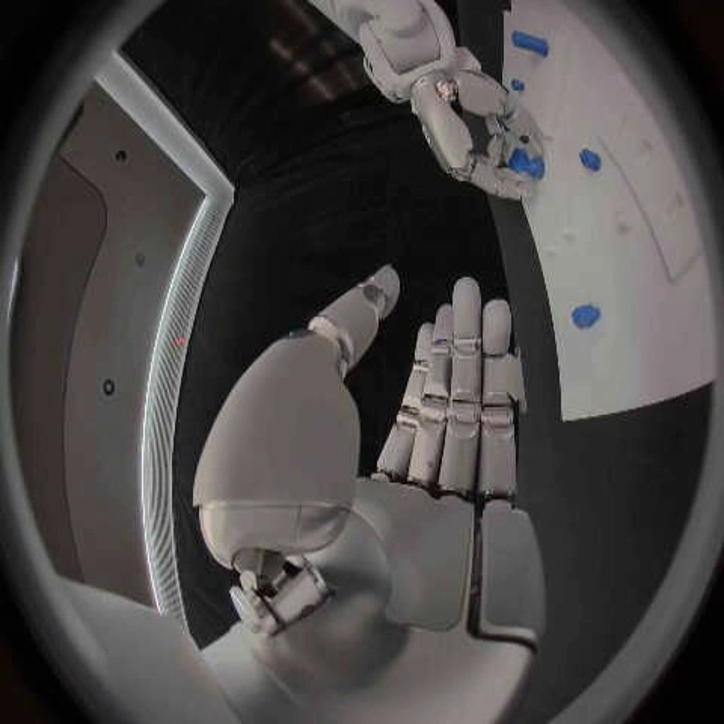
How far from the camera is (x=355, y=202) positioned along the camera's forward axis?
913 mm

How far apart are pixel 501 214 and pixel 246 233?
144.7 centimetres

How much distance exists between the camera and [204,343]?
3.378 feet

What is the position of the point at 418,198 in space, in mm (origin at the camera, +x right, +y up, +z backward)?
(233, 595, -813)

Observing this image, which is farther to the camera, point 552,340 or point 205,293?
point 205,293

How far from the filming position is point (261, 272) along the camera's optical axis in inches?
39.49

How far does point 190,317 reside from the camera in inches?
40.96

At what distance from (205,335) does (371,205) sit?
1124 millimetres

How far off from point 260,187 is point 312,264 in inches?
39.98

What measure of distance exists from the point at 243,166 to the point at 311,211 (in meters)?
1.101

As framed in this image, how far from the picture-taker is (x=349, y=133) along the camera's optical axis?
1099mm

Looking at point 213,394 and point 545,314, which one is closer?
point 545,314

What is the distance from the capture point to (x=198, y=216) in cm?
106.1

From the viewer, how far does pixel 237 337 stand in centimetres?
94.5

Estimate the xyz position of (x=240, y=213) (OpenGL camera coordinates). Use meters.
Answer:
(-0.985, 0.930, -1.276)

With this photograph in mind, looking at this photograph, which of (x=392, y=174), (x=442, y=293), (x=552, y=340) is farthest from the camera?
(x=392, y=174)

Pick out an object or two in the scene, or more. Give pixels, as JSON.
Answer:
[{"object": "board", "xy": [632, 255]}]

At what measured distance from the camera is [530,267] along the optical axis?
0.868 ft
